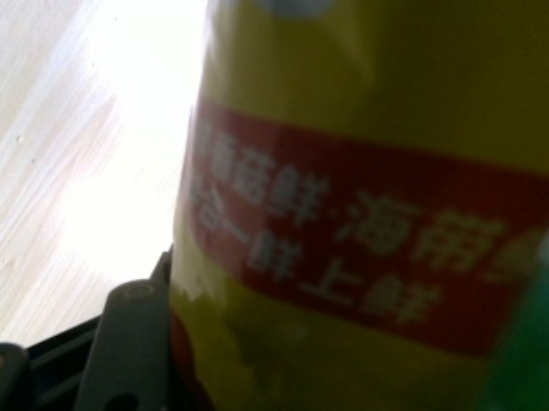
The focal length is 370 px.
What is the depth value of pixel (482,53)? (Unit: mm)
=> 44 millimeters
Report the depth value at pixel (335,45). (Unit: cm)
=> 5 centimeters
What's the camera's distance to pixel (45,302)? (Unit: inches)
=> 10 inches
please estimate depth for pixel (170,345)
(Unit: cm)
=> 7 centimeters
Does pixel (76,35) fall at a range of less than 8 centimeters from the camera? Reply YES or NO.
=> NO
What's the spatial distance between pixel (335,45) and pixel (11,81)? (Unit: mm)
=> 175 millimeters
